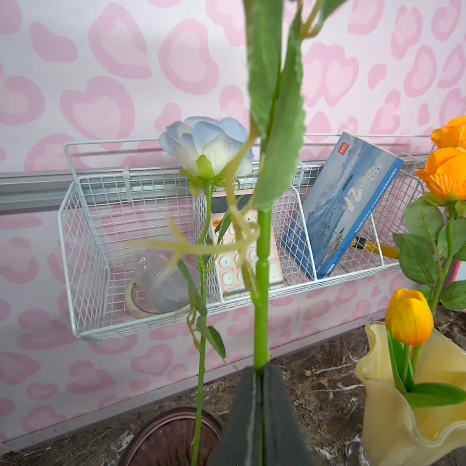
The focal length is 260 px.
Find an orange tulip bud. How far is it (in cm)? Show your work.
Position in the image: (408, 314)
Endpoints: (402, 342), (420, 291)
Size in pixels = √((420 − 402)² + (342 − 291)²) = 54 px
Physical size ≈ 4.1 cm
Depth = focal length × physical size / size in pixels = 260 × 4.1 / 54 = 19.7 cm
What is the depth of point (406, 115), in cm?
47.4
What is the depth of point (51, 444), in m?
0.416
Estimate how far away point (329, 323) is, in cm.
64.8
